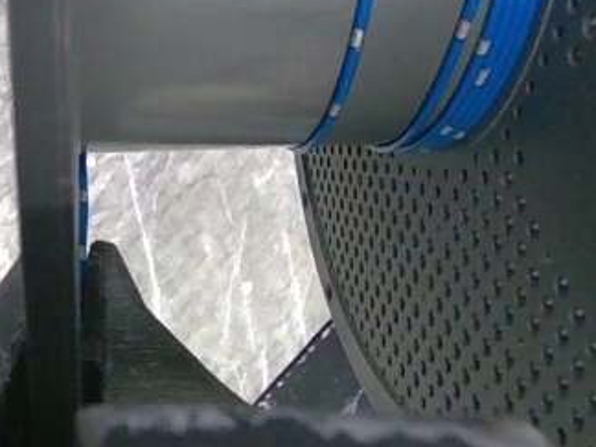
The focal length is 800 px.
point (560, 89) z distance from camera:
11 centimetres
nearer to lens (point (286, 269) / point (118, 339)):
point (118, 339)
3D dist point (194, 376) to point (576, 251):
5 centimetres
